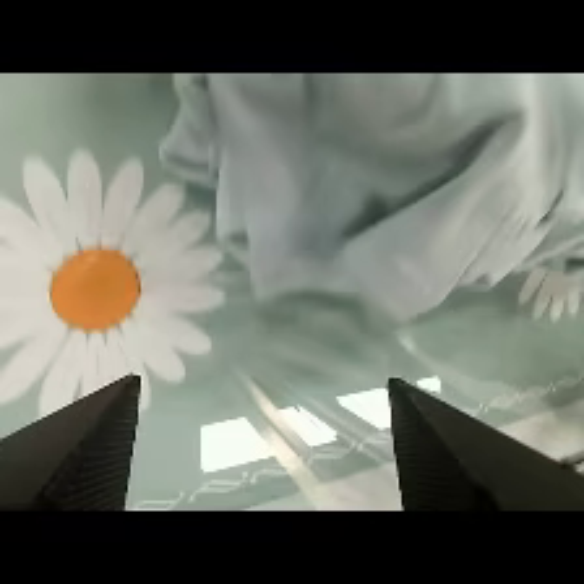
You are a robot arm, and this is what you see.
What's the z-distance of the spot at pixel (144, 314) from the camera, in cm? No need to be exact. Around 29 cm.
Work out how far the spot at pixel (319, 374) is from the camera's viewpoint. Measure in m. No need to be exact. Around 0.34 m.
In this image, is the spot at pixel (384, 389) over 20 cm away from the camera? Yes.
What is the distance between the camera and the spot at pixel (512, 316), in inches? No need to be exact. Around 16 in.
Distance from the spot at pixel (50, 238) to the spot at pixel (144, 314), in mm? Around 53 mm.
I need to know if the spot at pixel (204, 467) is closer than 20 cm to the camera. No.
